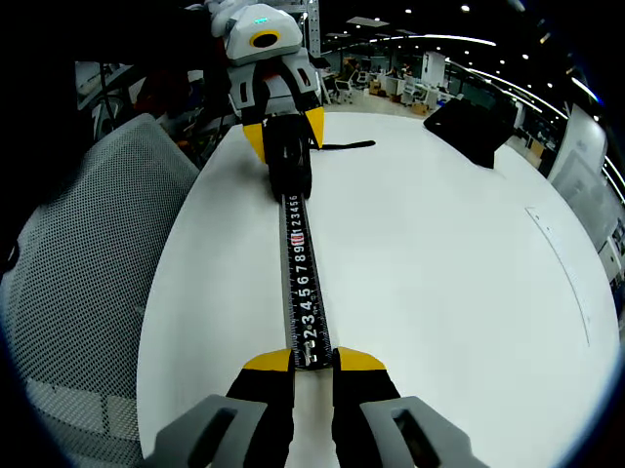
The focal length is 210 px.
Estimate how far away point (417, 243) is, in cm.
17.8
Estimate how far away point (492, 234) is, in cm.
18.4
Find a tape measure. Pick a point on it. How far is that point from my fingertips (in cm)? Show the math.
Where the fingertips would meet: at (321, 340), depth ≈ 12.5 cm
Tape measure: at (311, 345), depth ≈ 11.5 cm
Ahead = object depth − fingertip depth = 11.5 − 12.5 = -1.0 cm
Right of the fingertips ≈ -0.6 cm
Down from the fingertips ≈ -0.2 cm
Straight-line distance = √(ahead² + right² + down²) = √((-1.0)² + (-0.6)² + (-0.2)²) = 1.2 cm
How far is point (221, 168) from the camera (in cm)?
27.7
